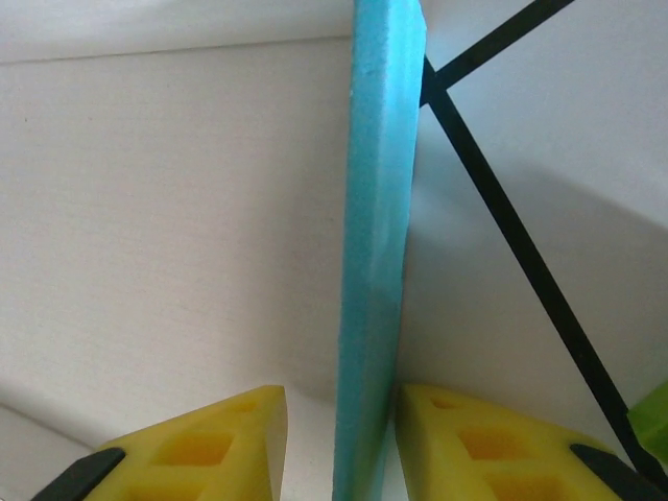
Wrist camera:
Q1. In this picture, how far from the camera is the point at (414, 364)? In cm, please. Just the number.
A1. 8.9

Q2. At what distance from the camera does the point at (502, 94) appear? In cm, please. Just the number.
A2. 7.3

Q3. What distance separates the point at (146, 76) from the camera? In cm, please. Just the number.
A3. 10.6

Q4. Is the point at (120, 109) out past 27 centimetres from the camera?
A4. no

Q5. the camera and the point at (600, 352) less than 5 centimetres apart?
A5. no

